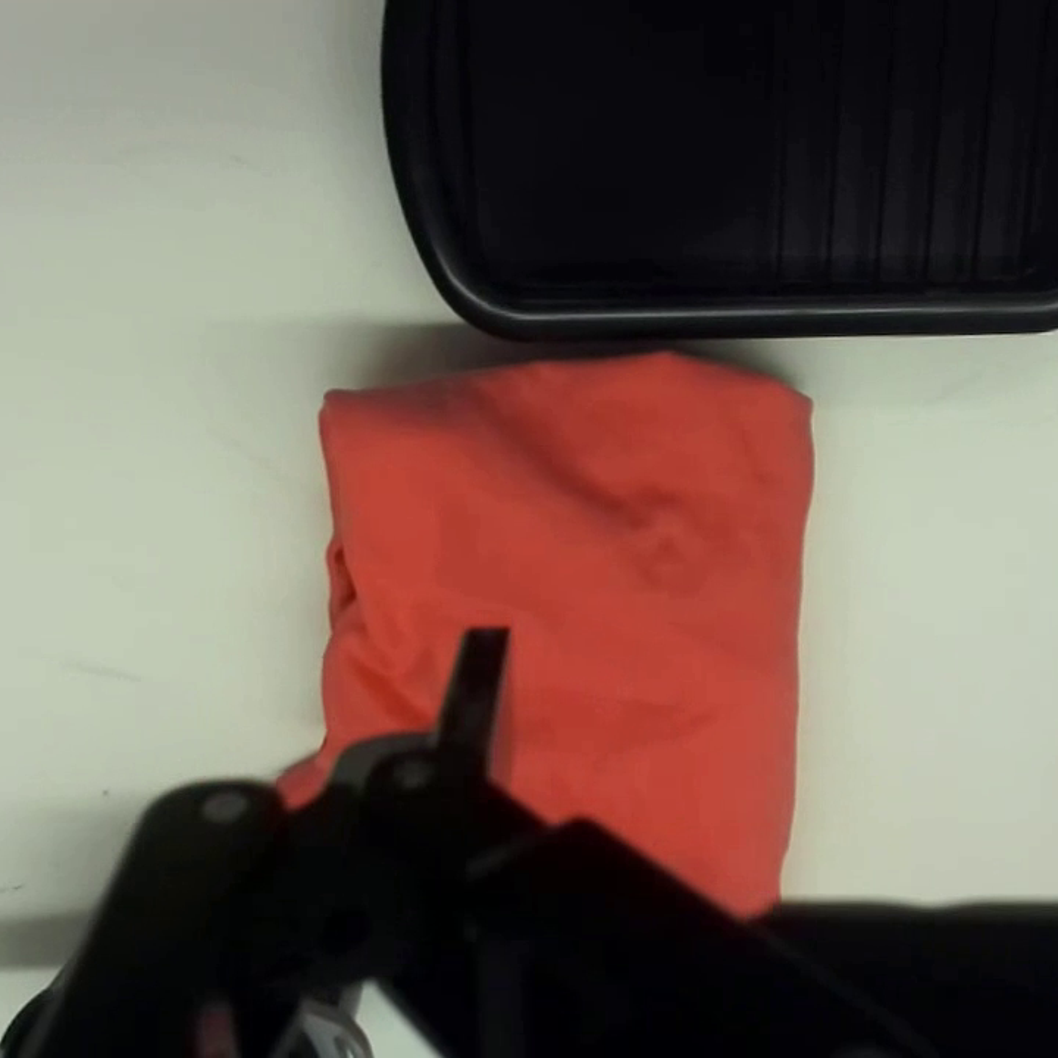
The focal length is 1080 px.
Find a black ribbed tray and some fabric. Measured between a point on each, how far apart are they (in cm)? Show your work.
Black ribbed tray: pixel (695, 166), depth ≈ 36.7 cm
Fabric: pixel (572, 497), depth ≈ 35.0 cm
Gap across the image ≈ 12.1 cm
Depth gap = 36.7 - 35.0 = 1.7 cm
Distance = √(gap across the image² + depth gap²) = √(12.1² + 1.7²) = 12.2 cm
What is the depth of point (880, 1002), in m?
0.08
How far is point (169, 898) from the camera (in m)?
0.10
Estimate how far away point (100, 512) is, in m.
0.40
